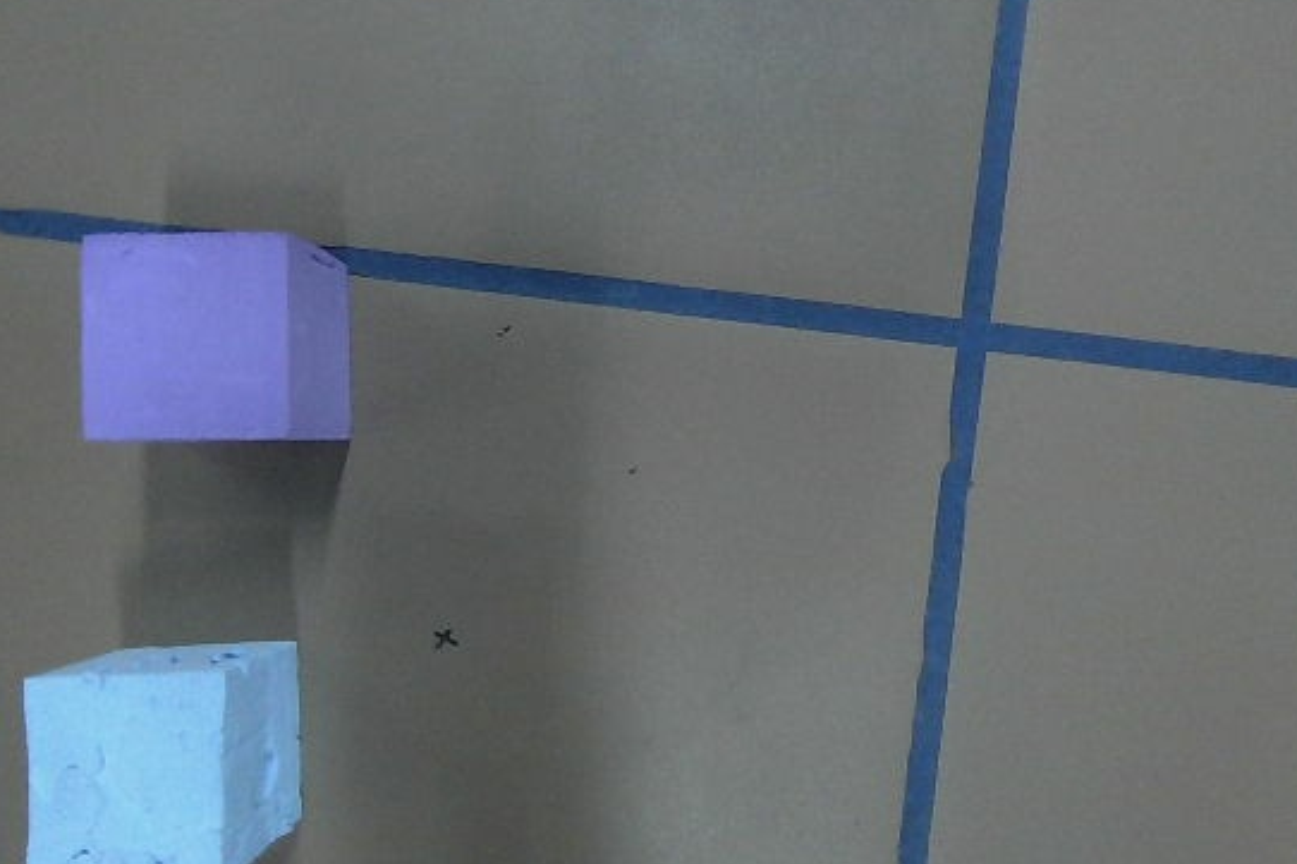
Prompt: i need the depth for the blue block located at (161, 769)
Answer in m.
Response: about 0.312 m

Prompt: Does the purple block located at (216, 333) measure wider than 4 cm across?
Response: yep

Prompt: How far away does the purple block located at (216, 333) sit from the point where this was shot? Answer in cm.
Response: about 31.7 cm

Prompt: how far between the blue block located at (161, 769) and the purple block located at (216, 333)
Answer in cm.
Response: about 12.4 cm

